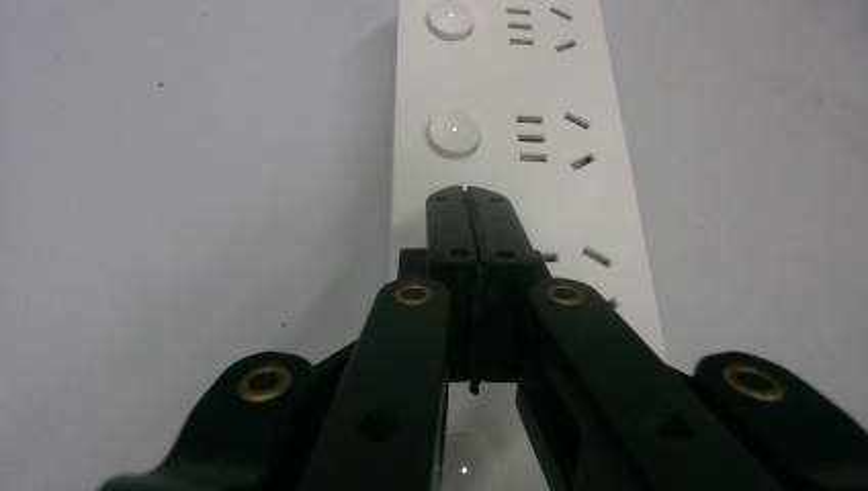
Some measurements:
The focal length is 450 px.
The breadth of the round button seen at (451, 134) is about 15 millimeters.
